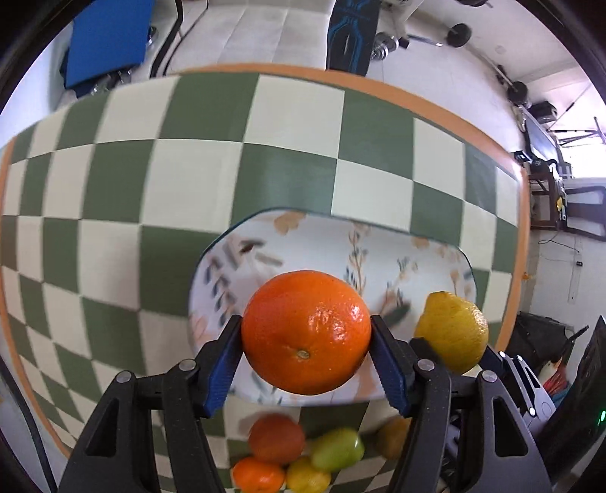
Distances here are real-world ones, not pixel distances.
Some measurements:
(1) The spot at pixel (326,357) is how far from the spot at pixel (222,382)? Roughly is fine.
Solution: approx. 43mm
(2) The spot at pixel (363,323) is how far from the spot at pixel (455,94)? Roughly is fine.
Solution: approx. 1777mm
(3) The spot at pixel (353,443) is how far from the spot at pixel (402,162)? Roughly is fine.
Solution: approx. 295mm
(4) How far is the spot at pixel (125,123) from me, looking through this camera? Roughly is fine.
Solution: approx. 143mm
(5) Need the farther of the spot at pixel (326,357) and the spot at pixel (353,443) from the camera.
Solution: the spot at pixel (353,443)
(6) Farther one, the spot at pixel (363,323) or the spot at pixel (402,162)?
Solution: the spot at pixel (402,162)
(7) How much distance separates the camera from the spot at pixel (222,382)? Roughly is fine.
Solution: approx. 76mm
